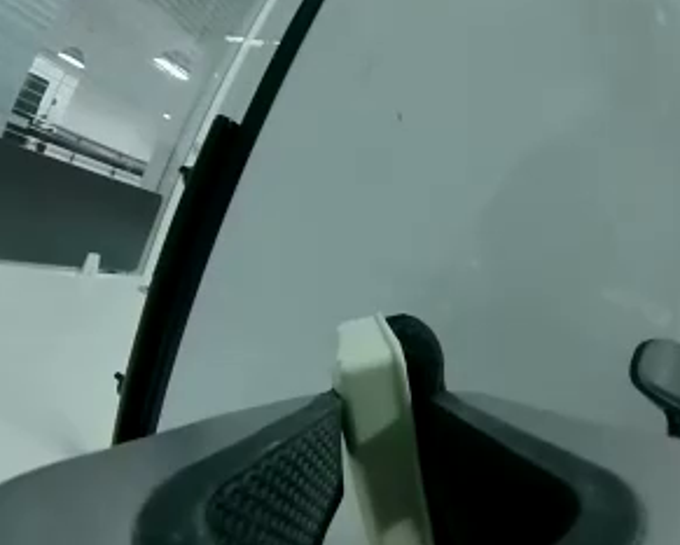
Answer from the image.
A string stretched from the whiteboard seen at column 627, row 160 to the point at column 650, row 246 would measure 2.5 inches.
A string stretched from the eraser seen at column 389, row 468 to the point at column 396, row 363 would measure 1.5 inches.
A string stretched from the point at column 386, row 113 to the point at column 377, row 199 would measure 2.5 inches.
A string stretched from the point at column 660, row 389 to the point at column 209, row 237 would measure 11.4 inches.
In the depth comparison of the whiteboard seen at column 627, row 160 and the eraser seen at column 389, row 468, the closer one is the eraser.
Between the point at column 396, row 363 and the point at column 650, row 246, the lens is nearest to the point at column 396, row 363.
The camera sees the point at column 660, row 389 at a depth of 4.3 inches.
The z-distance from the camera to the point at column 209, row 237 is 10.5 inches.
